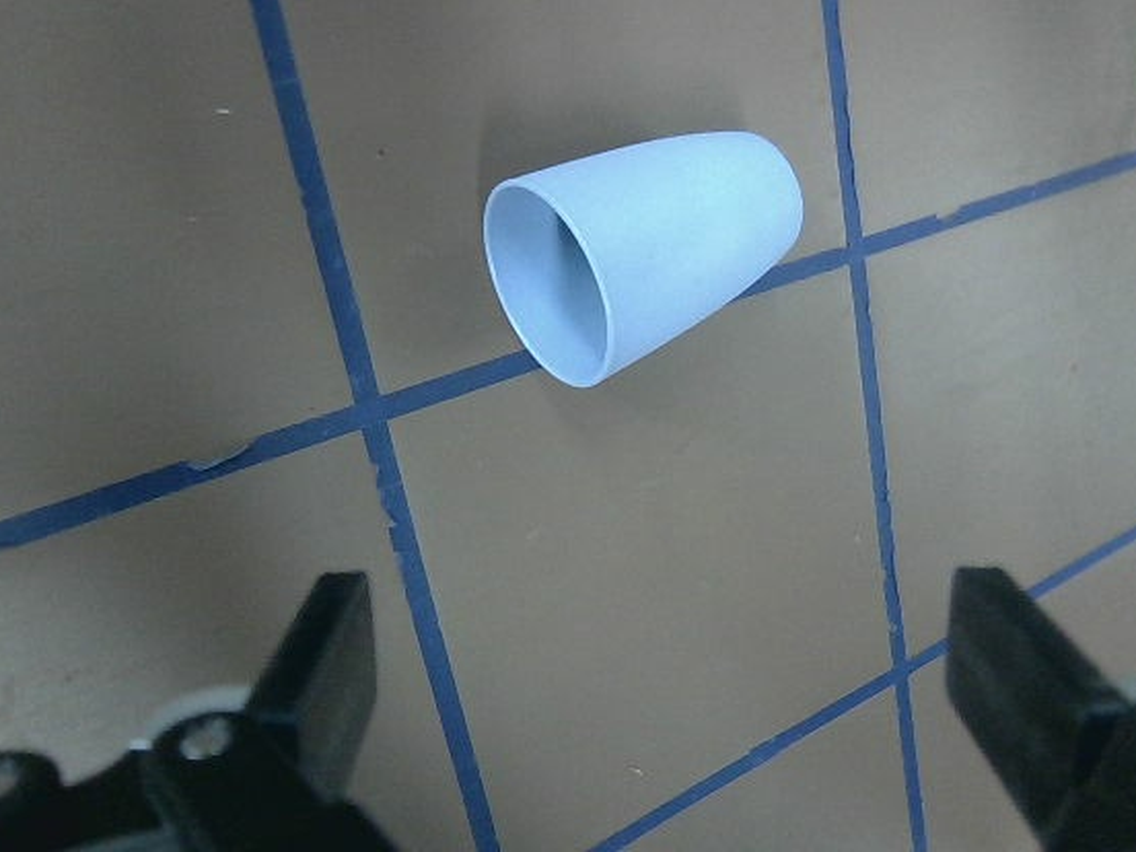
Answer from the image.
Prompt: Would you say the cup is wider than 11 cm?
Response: no

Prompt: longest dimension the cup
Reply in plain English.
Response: About 12.4 cm, I think.

